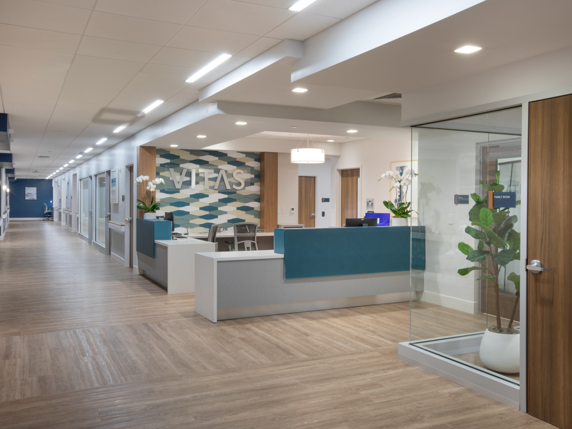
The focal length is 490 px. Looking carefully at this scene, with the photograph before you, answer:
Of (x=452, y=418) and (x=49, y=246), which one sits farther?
(x=49, y=246)

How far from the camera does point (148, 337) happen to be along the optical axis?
481cm

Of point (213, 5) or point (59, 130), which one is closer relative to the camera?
point (213, 5)

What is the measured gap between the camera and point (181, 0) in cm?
323

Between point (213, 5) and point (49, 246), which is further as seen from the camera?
point (49, 246)

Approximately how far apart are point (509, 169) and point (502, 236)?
1.51 feet

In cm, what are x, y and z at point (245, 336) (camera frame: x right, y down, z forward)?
(-39, 119, 484)

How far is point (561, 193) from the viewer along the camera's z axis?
291 cm

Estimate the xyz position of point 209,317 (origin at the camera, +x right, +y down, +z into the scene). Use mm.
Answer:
(-853, 1142, 5508)

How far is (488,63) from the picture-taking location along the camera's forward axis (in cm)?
340

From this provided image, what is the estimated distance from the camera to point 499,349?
346cm

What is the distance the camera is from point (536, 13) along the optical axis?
8.23 ft

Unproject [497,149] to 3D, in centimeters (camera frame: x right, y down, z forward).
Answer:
(144, -44, 336)

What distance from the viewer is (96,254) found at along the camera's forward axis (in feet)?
39.6

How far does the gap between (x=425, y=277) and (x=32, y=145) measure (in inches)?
438

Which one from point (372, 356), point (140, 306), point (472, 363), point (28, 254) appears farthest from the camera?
point (28, 254)

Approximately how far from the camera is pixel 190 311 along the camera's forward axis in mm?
5984

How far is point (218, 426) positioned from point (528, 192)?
2370 mm

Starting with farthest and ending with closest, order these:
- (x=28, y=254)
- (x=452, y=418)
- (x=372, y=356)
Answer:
(x=28, y=254), (x=372, y=356), (x=452, y=418)

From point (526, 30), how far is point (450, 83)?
3.78ft

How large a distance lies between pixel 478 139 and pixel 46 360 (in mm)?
3813

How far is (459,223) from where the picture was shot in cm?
368

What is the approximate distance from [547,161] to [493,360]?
145cm
